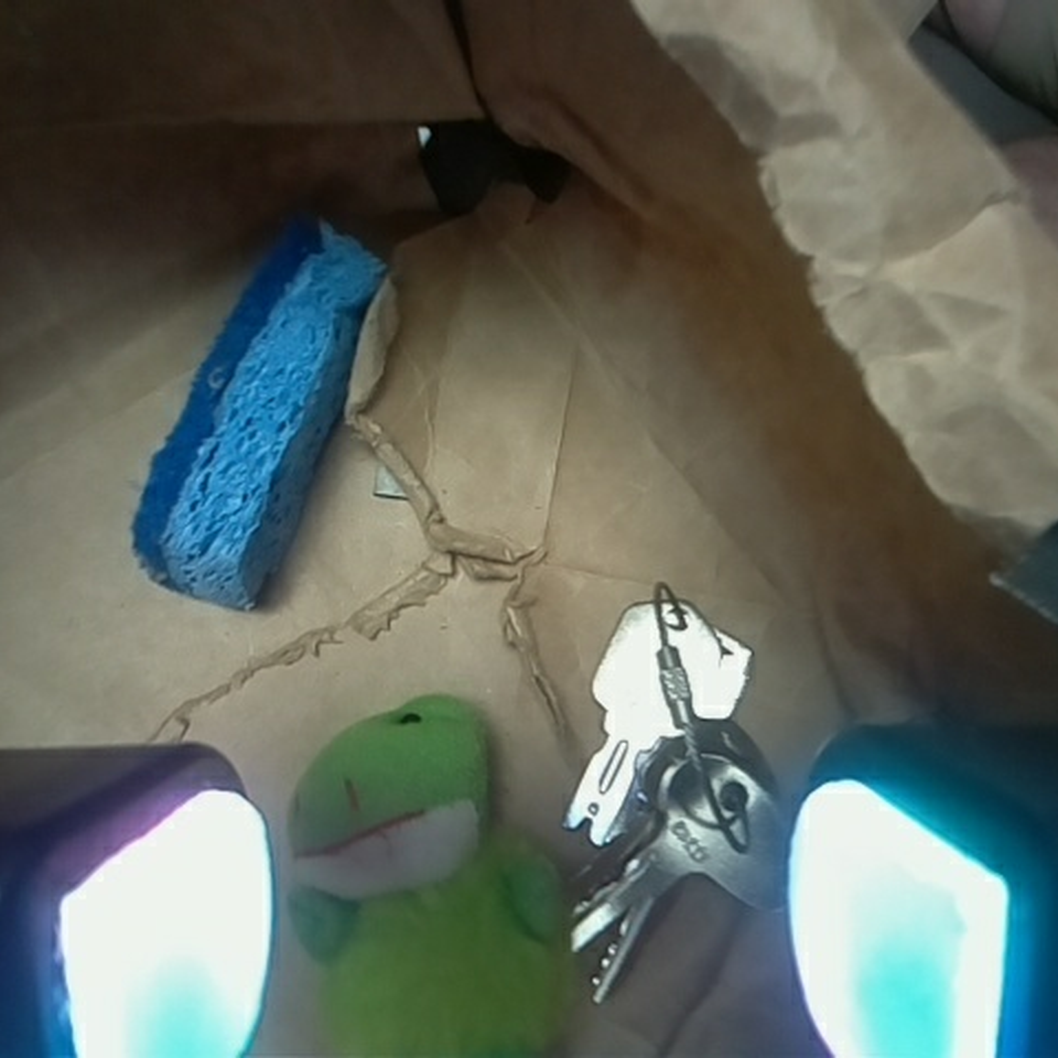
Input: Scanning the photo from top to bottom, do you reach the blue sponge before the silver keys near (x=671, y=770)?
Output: yes
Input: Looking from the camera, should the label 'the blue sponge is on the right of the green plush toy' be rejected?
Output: yes
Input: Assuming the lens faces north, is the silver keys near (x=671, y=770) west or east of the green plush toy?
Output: east
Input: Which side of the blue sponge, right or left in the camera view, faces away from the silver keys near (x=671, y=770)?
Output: left
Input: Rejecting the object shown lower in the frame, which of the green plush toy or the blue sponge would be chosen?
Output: the blue sponge
